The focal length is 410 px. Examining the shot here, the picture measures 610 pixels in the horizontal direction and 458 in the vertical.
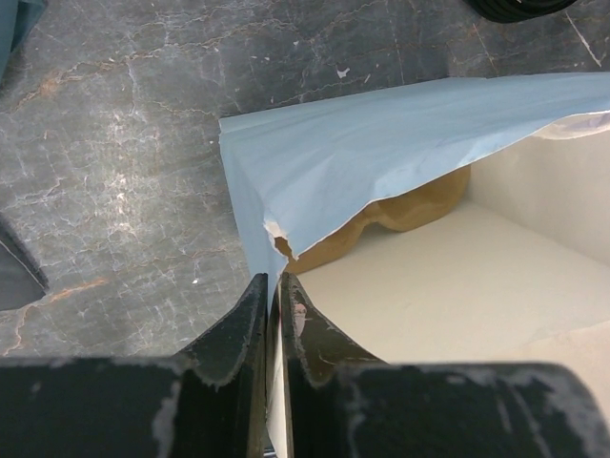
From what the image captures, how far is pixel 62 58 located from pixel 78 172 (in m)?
0.09

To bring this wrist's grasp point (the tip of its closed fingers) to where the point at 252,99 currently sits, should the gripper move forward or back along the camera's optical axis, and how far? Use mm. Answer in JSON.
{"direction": "forward", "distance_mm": 190}

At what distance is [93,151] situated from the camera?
1.059 feet

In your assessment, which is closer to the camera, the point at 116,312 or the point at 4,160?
the point at 4,160

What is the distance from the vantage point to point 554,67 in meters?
0.39

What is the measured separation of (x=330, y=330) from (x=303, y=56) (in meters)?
0.29

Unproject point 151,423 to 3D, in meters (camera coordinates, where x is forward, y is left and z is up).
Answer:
(0.030, 0.012, -0.014)

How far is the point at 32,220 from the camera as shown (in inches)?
12.97

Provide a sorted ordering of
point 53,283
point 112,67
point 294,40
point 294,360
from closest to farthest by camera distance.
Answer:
point 294,360
point 112,67
point 294,40
point 53,283

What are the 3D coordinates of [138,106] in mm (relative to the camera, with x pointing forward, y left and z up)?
(319, 132, 97)

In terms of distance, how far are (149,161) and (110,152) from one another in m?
0.03

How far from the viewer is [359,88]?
0.36m

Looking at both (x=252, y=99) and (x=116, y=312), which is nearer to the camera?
(x=252, y=99)

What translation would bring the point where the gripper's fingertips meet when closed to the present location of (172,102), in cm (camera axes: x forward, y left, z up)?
(17.6, 9.5, 12.1)

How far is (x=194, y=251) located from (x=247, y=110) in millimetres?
135

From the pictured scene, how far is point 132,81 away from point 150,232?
0.13m

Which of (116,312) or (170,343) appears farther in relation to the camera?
(170,343)

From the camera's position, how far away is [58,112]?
307 mm

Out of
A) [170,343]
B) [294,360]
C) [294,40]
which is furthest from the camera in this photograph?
[170,343]

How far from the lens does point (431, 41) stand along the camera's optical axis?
358 mm

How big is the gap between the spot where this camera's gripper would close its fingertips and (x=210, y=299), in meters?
0.26

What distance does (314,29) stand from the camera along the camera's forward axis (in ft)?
1.09

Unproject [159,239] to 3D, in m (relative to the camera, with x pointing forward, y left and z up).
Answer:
(0.362, 0.130, -0.010)

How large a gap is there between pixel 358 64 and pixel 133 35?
0.18 metres

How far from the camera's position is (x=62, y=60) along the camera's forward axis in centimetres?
29.6

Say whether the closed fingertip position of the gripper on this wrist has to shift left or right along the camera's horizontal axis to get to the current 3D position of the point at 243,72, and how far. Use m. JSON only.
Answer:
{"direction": "left", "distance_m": 0.039}

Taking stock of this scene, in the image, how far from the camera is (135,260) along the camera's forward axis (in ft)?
1.19
